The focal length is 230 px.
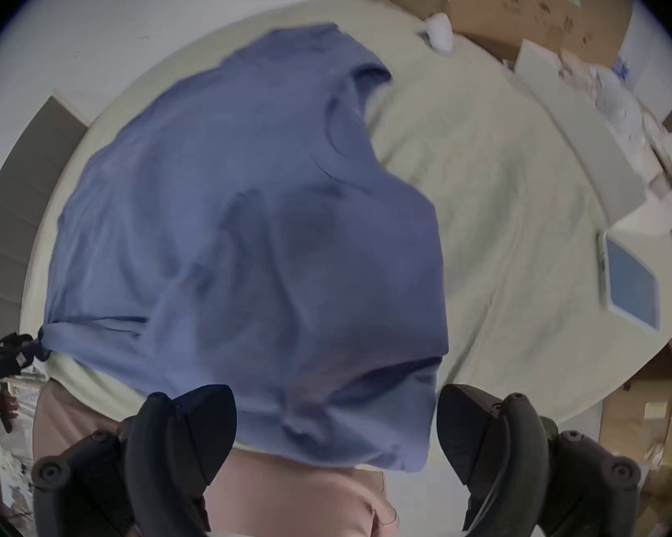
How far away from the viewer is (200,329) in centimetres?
17.9

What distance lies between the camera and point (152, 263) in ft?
0.701

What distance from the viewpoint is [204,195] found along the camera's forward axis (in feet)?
0.752

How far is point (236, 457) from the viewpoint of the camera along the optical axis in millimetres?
125

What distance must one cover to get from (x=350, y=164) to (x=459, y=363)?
0.635 feet

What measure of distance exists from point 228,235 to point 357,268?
0.417 ft

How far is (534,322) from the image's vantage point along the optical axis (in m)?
0.120

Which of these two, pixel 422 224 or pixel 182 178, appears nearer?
pixel 422 224

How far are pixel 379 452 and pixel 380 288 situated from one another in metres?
0.131

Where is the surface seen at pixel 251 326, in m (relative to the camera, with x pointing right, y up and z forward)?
(-0.069, -0.046, 0.178)

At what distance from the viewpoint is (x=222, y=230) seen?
0.698 ft

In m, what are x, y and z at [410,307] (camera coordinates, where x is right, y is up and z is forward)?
(0.056, -0.029, 0.170)

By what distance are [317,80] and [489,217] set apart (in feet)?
0.744

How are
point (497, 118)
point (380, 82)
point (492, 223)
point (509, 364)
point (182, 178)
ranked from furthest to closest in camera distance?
point (182, 178) > point (380, 82) > point (497, 118) > point (492, 223) > point (509, 364)

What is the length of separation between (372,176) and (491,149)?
0.375ft

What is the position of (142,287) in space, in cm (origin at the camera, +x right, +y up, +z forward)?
(-22.2, -1.7, 20.9)

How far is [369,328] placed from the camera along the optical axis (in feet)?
0.546

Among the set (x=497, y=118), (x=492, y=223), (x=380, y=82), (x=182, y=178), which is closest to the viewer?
(x=492, y=223)

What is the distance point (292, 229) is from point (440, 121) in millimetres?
170

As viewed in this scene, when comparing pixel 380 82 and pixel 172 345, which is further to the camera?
pixel 380 82

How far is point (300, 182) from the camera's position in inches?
8.53

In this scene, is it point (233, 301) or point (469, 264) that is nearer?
point (469, 264)

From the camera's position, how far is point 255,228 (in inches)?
8.17
